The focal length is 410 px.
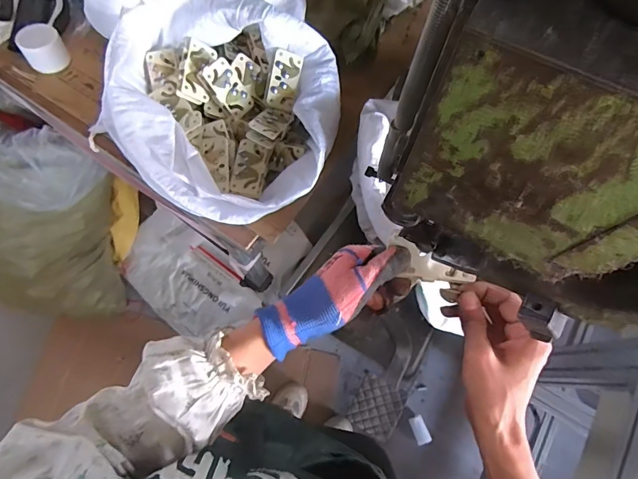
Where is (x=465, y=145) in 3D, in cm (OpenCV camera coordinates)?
(5.5, -3.6, 15.1)

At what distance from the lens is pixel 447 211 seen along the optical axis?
0.200m

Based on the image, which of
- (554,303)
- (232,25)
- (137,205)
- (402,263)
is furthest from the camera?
(137,205)

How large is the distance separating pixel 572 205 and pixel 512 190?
21mm

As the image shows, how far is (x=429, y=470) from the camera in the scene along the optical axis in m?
1.237

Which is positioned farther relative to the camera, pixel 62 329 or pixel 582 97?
pixel 62 329

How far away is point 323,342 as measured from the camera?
1364 mm

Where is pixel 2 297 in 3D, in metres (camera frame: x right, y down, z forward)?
(-0.948, 0.174, 1.226)

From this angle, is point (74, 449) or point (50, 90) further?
point (50, 90)

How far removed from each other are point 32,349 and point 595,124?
72.32 inches

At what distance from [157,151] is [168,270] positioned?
3.396ft

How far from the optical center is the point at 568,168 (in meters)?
0.136

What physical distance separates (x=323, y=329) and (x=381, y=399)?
3.171 ft

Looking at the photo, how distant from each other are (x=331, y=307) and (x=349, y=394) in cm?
109.2

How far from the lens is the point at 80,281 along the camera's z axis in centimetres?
125.2

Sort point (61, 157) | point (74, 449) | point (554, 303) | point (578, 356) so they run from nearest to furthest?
point (554, 303)
point (74, 449)
point (578, 356)
point (61, 157)

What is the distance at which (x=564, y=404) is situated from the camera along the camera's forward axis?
1178mm

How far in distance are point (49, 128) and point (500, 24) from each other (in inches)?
43.43

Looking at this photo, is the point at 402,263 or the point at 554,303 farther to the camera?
the point at 402,263

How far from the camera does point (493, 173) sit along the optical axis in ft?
0.518

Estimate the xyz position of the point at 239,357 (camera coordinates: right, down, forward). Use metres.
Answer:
(-0.066, 0.098, 0.341)

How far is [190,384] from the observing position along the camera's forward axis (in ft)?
1.091

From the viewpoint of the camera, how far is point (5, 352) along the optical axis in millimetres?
1493
